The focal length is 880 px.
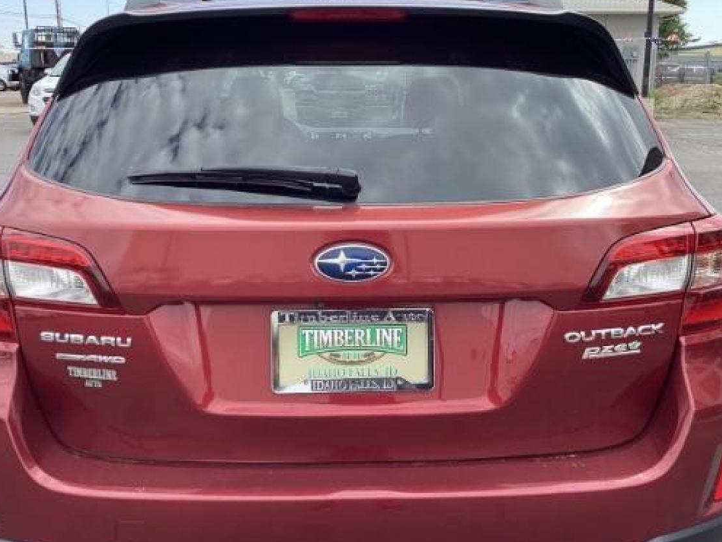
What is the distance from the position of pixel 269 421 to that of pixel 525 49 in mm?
1198

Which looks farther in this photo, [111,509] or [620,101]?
[620,101]

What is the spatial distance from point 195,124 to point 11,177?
564 millimetres

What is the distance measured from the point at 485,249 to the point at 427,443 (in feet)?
1.56

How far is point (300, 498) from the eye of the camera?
201 centimetres

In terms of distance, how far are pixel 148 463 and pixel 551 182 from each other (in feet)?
3.87

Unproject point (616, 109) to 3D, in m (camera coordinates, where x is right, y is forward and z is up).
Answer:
(0.69, 2.39, 0.43)

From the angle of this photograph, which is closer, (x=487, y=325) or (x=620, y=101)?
(x=487, y=325)

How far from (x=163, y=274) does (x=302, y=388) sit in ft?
1.36

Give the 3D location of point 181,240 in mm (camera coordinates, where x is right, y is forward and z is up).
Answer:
(-407, 2005, 70)

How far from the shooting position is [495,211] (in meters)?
2.07

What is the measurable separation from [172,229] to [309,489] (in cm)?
67

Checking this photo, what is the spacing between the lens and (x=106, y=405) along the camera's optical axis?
6.80ft

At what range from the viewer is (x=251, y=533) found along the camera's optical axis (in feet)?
6.60

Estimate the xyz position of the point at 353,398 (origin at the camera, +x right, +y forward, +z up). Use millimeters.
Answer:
(-18, 2061, -298)

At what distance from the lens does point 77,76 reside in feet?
7.92

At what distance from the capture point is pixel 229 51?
91.7 inches

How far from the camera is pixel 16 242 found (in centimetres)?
210

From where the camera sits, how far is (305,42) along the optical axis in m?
2.34

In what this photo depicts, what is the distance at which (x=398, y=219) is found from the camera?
79.9 inches
